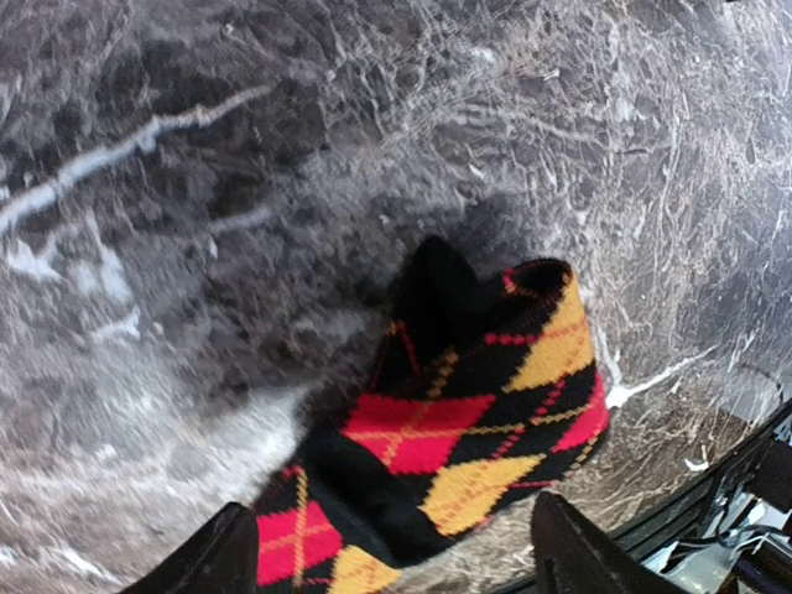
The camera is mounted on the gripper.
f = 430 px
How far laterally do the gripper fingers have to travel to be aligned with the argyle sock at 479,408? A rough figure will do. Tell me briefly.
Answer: Estimate: 25 mm right.
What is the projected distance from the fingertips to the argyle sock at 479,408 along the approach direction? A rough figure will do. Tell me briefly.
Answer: Approx. 33 mm.
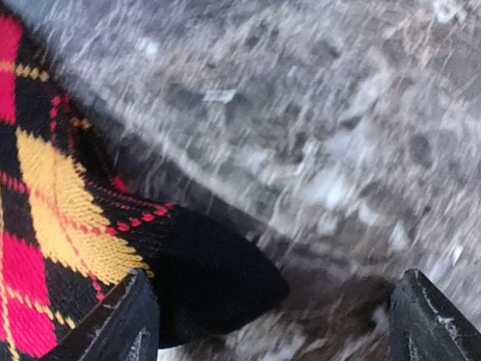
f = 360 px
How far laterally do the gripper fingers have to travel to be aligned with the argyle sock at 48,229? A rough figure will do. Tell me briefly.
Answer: Estimate: 63 mm left.
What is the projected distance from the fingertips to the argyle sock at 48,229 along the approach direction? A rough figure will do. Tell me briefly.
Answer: Approx. 10 mm.
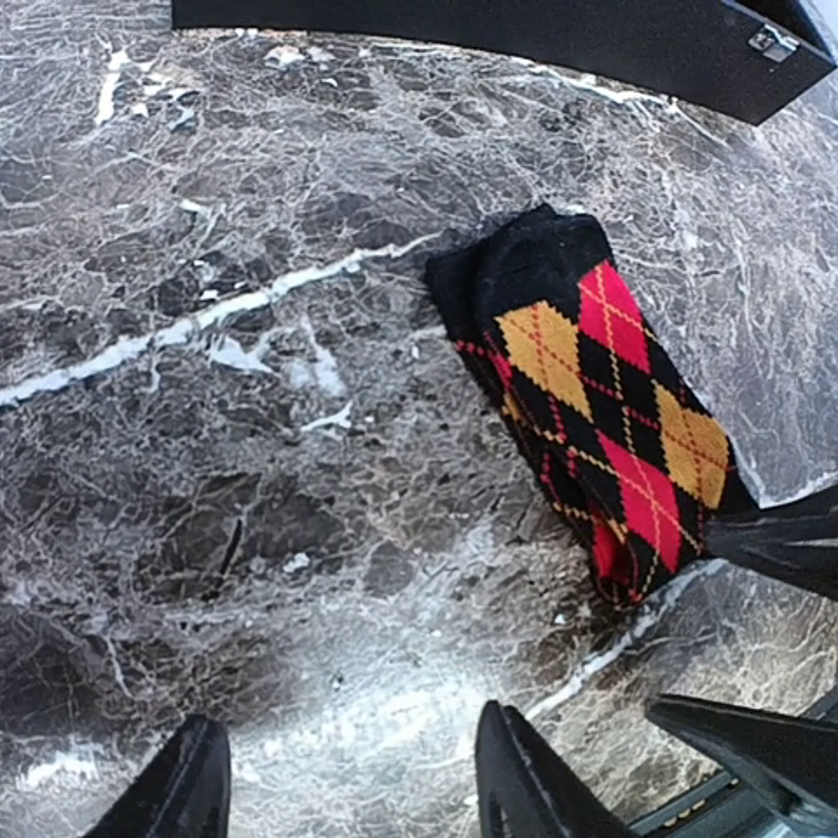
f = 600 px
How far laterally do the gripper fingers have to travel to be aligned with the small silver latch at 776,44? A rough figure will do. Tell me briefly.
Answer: Estimate: 219 mm right.
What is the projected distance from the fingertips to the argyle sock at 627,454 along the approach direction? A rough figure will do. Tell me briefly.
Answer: Approx. 112 mm.
